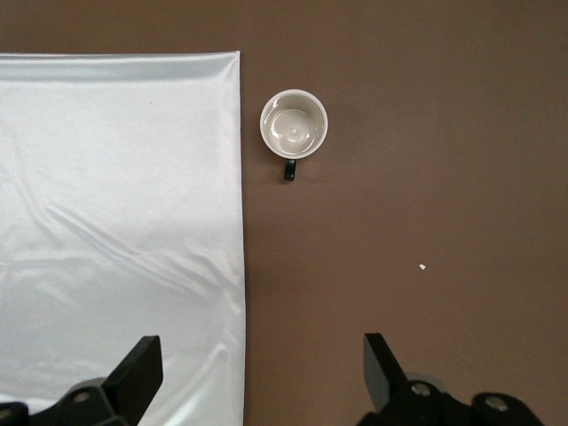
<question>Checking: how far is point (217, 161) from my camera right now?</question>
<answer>576 millimetres</answer>
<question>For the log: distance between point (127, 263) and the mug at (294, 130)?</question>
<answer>367 millimetres</answer>
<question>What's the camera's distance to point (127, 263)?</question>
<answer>596 millimetres</answer>
